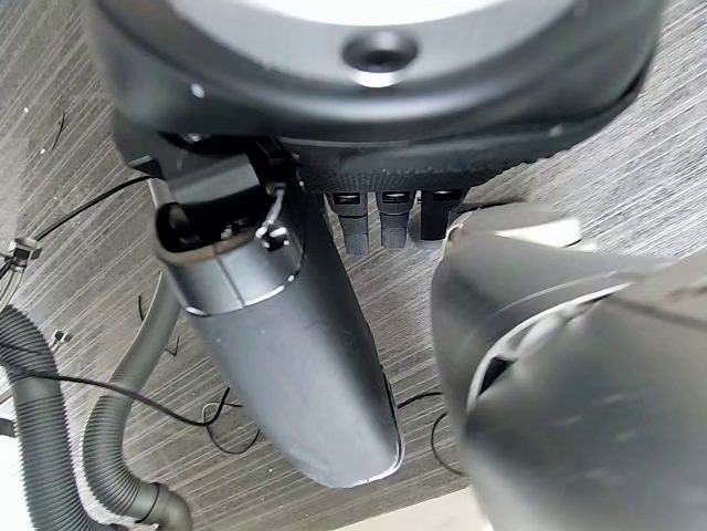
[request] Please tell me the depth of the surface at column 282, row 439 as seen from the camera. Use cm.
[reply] around 8.0 centimeters
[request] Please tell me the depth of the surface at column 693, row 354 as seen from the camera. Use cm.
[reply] around 8.6 centimeters
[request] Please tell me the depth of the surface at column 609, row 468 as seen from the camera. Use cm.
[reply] around 8.0 centimeters
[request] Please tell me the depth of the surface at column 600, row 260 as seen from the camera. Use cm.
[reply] around 17.3 centimeters
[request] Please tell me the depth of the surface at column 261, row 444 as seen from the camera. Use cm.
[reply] around 80.9 centimeters
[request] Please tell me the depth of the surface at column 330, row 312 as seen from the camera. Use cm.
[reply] around 7.4 centimeters
